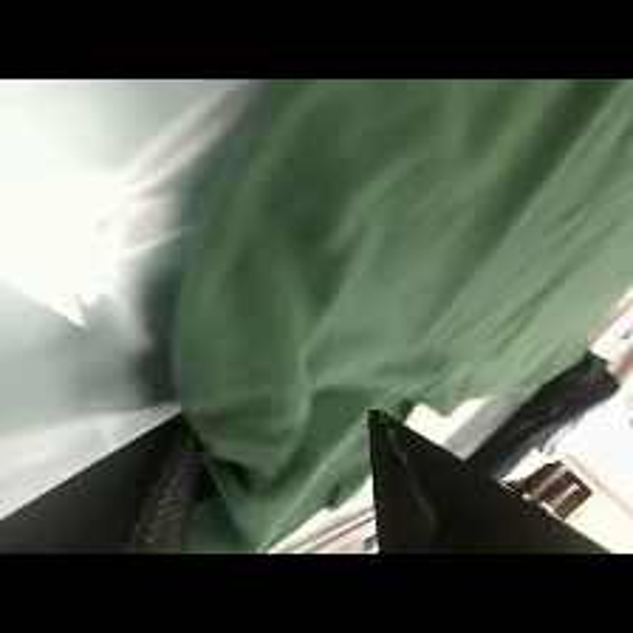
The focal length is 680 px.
> Looking at this photo, what's the depth of the surface at column 131, row 312?
[a] 10.1 inches [b] 5.2 inches
[b]
> how far apart the surface at column 202, row 114 and the surface at column 187, row 264
[a] 2.3 inches [b] 1.3 inches
[b]
> Give the 3D distance separating the surface at column 86, row 351 and the surface at column 162, row 278.
[a] 0.8 inches [b] 1.7 inches [c] 3.7 inches
[a]
